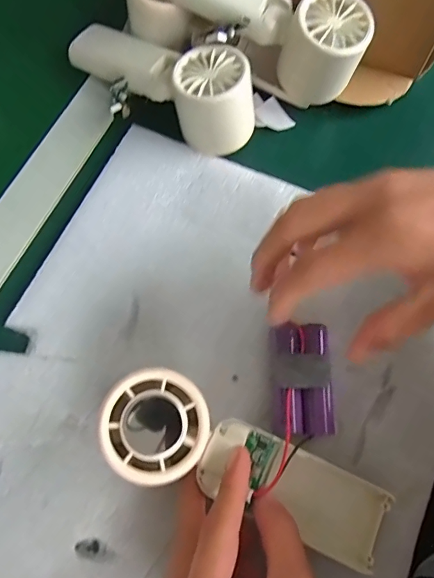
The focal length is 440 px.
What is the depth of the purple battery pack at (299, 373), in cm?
26.9
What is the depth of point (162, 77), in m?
0.302
